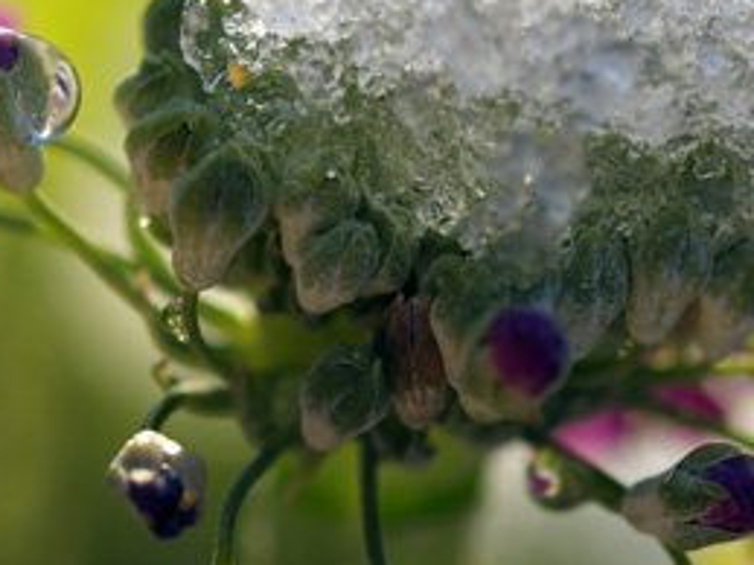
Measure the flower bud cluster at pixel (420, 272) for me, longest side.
2.7 cm
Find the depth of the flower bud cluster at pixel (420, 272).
14.3 cm
